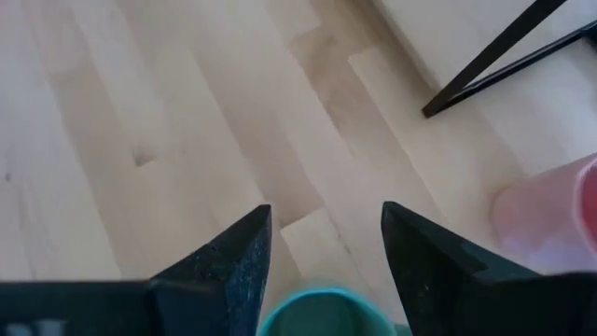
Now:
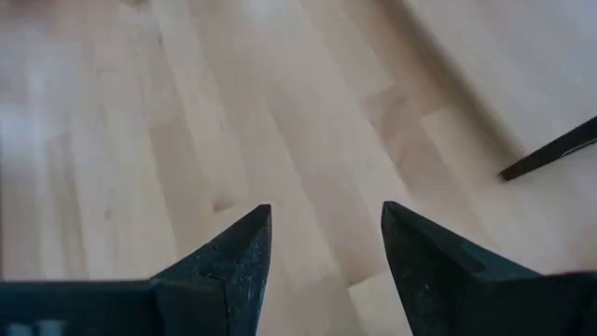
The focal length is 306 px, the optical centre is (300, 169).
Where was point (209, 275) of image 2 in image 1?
on the gripper
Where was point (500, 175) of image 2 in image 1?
[422, 112]
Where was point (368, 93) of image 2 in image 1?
[296, 33]
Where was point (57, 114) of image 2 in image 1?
out of view
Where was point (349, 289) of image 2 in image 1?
[281, 231]
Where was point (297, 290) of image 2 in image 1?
hidden
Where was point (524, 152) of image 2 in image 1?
[441, 87]
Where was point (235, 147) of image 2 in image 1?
[155, 95]
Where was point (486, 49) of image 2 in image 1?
out of view
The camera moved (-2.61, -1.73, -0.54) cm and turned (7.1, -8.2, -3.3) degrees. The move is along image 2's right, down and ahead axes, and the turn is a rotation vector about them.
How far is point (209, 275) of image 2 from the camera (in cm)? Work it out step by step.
In image 1: it moves with the camera, so can't triangulate
Depth by eye ≈ 5.9 cm
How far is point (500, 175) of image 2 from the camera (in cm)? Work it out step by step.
In image 1: (422, 112)
Lens distortion: small
Without the rotation = (422, 112) rotated by (-7.1, 8.2, 3.3) degrees = (476, 157)
Parallax in x = 476 − 500 = -24 px
Pixels from centre = 476 − 300 = 176 px
Depth = (focal length × move right − pixels from centre × move ahead) ÷ parallax = (306 × (-2.61) − 176 × (-0.54)) ÷ (-24) = (-798.66 − (-95.04)) ÷ (-24) = -703.62 ÷ (-24) = 29.3 cm
